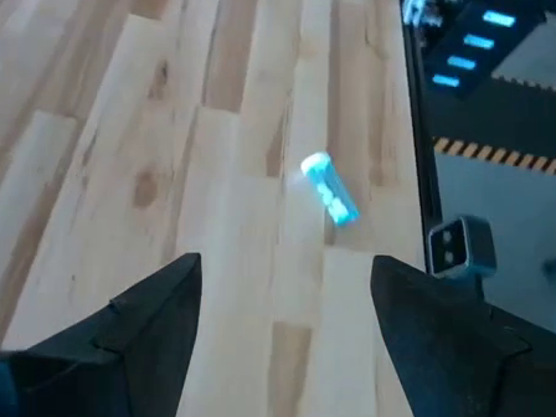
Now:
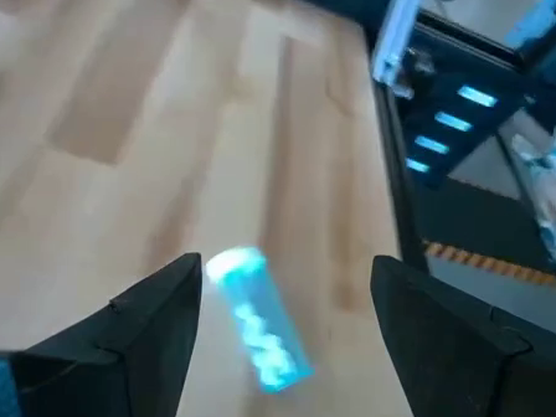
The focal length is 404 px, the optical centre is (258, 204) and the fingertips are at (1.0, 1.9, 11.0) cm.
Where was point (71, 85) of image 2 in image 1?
[203, 63]
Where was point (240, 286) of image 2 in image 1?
[318, 174]
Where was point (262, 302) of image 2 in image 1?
[330, 181]
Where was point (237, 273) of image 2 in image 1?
[316, 168]
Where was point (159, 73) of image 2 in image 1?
[252, 46]
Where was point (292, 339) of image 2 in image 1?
[347, 199]
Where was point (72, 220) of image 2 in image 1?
[224, 148]
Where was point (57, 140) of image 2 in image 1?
[205, 101]
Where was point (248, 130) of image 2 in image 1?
[313, 80]
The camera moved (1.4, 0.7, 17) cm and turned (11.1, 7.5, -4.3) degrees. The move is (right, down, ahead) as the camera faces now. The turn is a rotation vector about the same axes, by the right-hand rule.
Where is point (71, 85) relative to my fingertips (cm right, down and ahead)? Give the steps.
Same point in image 1: (203, 63)
Lens distortion: small
Without the rotation = (203, 63) rotated by (-11.1, -7.5, 4.3) degrees = (159, 138)
Shift in x = 159 - 71 = 88 px
Pixels from centre = 159 - 258 = -99 px
Depth = (focal length * move right - pixels from centre * move ahead) / shift = (404 * 1.4 - (-99) * 17) / 88 = (565.6 - (-1683)) / 88 = 2248.6 / 88 = 25.6 cm
Right of the camera ≈ -12.0 cm
Down from the camera ≈ -7.6 cm
From the fingertips = (right, down, depth) - fingertips = (-12.0, -7.6, 25.6) - (1.0, 1.9, 11.0) = (-13.0, -9.5, 14.6) cm
If I closed now, would that point be between the fingertips? no
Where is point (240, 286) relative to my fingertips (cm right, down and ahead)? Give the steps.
Same point in image 1: (318, 174)
Lens distortion: small
Without the rotation = (318, 174) rotated by (-11.1, -7.5, 4.3) degrees = (264, 255)
Shift in y = 255 - 286 = -31 px
Pixels from centre = 255 - 204 = 51 px
Depth = (focal length * move down - pixels from centre * move ahead) / shift = (404 * 0.7 - 51 * 17) / (-31) = (282.8 - 867) / (-31) = -584.2 / (-31) = 18.8 cm
Right of the camera = (x - centre x) * depth / focal length = (240 - 258) * 18.8 / 404 = -0.8 cm
Down from the camera = (y - centre y) * depth / focal length = (286 - 204) * 18.8 / 404 = 3.8 cm
From the fingertips = (right, down, depth) - fingertips = (-0.8, 3.8, 18.8) - (1.0, 1.9, 11.0) = (-1.8, 1.9, 7.8) cm
If I closed now, would that point be between the fingertips? no
